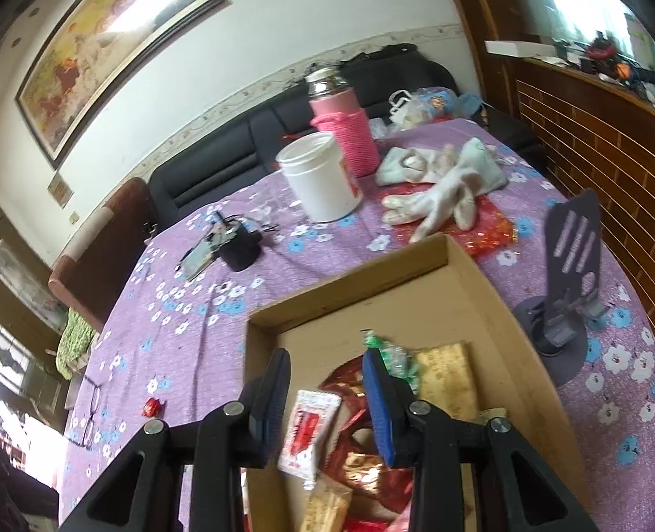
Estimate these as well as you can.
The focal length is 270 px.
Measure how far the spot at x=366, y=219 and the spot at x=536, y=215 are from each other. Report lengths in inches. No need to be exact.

approximately 8 inches

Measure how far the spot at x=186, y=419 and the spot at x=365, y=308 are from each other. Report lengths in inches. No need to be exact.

approximately 9 inches

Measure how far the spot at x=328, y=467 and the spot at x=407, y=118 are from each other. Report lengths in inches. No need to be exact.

approximately 46 inches

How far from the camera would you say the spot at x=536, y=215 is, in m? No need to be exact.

approximately 0.23 meters

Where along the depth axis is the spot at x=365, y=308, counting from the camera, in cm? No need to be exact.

approximately 25 centimeters

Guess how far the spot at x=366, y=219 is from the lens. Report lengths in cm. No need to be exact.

approximately 35 centimeters

